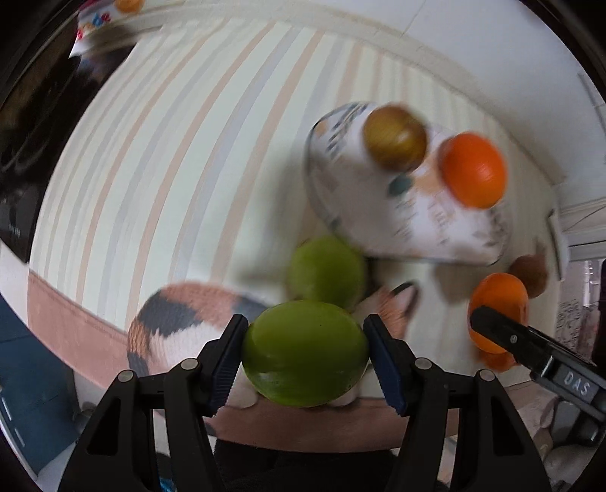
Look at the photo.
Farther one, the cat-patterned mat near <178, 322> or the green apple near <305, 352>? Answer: The cat-patterned mat
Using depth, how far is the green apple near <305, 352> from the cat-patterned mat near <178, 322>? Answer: 16 cm
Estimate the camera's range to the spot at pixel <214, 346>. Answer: 9 cm
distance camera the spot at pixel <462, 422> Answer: 5 cm
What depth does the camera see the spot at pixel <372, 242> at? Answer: 21 cm
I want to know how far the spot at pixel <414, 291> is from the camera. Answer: 23 cm
